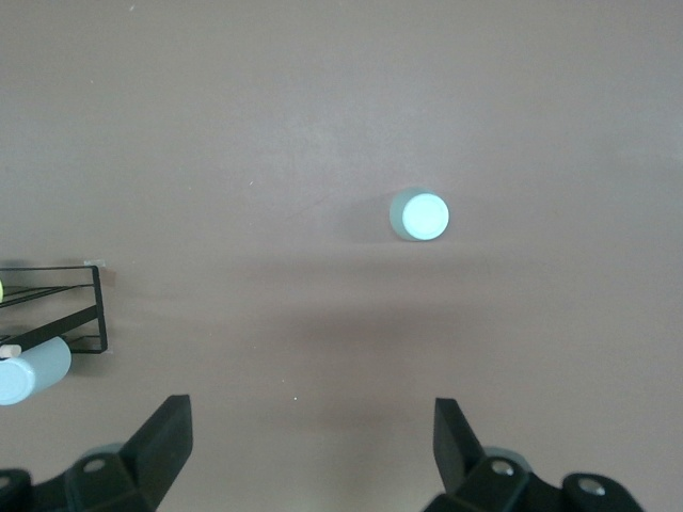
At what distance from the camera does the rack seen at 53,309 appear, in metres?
0.610
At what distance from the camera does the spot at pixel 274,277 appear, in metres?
0.600
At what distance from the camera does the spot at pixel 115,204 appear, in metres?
0.587
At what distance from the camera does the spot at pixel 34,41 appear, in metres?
0.554
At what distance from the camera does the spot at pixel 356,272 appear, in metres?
0.596
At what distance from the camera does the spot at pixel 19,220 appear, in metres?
0.592
